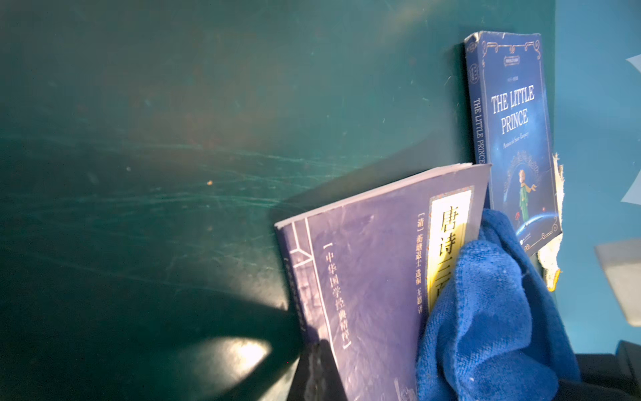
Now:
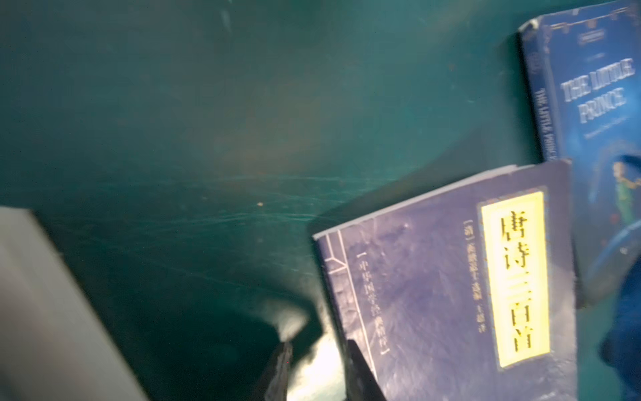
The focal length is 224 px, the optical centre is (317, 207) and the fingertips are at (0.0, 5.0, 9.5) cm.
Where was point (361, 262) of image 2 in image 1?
[327, 253]
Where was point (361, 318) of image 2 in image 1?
[325, 313]
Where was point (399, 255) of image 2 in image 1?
[362, 246]
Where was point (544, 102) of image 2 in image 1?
[479, 111]
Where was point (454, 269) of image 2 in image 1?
[405, 258]
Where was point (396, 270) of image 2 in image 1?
[358, 261]
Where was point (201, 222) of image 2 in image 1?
[122, 202]
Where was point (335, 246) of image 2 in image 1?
[300, 236]
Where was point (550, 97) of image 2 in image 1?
[483, 107]
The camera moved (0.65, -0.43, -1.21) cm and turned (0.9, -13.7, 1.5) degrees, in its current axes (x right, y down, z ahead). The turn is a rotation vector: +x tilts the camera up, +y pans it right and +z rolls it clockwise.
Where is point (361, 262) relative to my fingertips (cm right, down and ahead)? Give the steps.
Same point in image 1: (327, 253)
Lens distortion: small
Without the rotation = (327, 253) rotated by (-0.9, 13.7, -1.5) degrees = (384, 258)
Shift in x = 384 − 361 = 23 px
Pixels from centre = 384 − 317 = 67 px
Depth = (focal length × move right − pixels from centre × move ahead) ÷ shift = (224 × 0.65 − 67 × (-1.21)) ÷ 23 = (145.6 − (-81.07)) ÷ 23 = 226.67 ÷ 23 = 9.9 cm
Right of the camera ≈ 1.9 cm
Down from the camera ≈ 2.2 cm
From the fingertips = (right, down, depth) − fingertips = (1.9, 2.2, 9.9) − (0.0, 5.0, 9.5) = (1.9, -2.8, 0.4) cm
Between the fingers? no
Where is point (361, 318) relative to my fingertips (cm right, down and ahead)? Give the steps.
Same point in image 1: (325, 313)
Lens distortion: small
Without the rotation = (325, 313) rotated by (-0.9, 13.7, -1.5) degrees = (383, 321)
Shift in x = 383 − 361 = 22 px
Pixels from centre = 383 − 317 = 66 px
Depth = (focal length × move right − pixels from centre × move ahead) ÷ shift = (224 × 0.65 − 66 × (-1.21)) ÷ 22 = (145.6 − (-79.86)) ÷ 22 = 225.46 ÷ 22 = 10.2 cm
Right of the camera ≈ 2.0 cm
Down from the camera ≈ 4.7 cm
From the fingertips = (right, down, depth) − fingertips = (2.0, 4.7, 10.2) − (0.0, 5.0, 9.5) = (2.0, -0.3, 0.7) cm
Between the fingers? maybe
